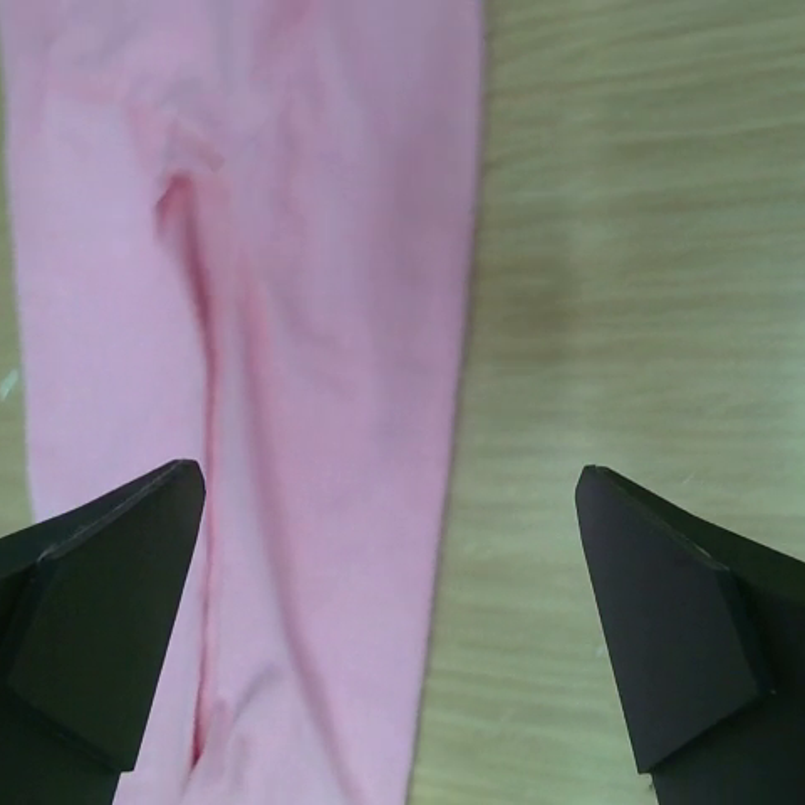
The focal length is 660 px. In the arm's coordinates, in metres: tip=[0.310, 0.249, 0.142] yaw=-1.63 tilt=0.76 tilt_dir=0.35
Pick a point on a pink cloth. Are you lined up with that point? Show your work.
Pink cloth: at (244, 175)
Spot straight below the gripper: (502, 392)
Gap right in the picture ≈ -0.114 m
Gap up in the picture ≈ 0.088 m
Picture right, in the arm's axes = (cos(yaw), sin(yaw)) = (cos(-1.63), sin(-1.63)) = (-0.059, -0.998)
Picture up, in the arm's axes = (-sin(yaw), cos(yaw)) = (0.998, -0.059)
Move = gap right * picture right + gap up * picture up = -0.114 * (-0.059, -0.998) + 0.088 * (0.998, -0.059) = (0.095, 0.109) m
Target = tip + move = (0.310, 0.249) + (0.095, 0.109) = (0.405, 0.358) m
Distance to move = sqrt(0.095^2 + 0.109^2) = 0.145 m
Lined up (within 0.02 m)? 0.145 >= 0.02, so no
